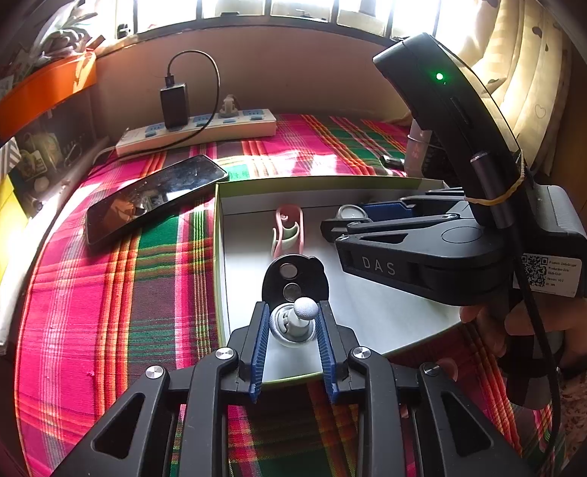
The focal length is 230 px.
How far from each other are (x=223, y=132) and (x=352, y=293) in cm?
28.4

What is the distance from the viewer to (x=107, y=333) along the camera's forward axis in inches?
4.54

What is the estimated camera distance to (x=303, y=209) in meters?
0.21

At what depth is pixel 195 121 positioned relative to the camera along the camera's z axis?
1.025 feet

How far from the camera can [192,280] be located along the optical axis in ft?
0.51

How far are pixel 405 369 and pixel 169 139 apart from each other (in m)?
0.37

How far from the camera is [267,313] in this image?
0.361 feet

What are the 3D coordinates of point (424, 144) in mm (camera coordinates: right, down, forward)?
(161, -117, 237)

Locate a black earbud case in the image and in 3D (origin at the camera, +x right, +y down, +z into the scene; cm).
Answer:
[295, 278], at (0.1, 2.4, 13.8)

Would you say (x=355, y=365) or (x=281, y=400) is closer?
(x=355, y=365)

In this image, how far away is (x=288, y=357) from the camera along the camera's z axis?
0.12m

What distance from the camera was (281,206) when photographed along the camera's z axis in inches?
7.29

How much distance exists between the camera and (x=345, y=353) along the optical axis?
3.07 inches

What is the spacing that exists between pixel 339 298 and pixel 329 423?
8.4 centimetres

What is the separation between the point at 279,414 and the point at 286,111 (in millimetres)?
521

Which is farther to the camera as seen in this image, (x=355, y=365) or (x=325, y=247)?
(x=325, y=247)

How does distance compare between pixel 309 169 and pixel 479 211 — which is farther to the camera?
pixel 309 169

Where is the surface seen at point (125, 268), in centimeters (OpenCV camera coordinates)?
(-13.7, 2.3, 15.3)
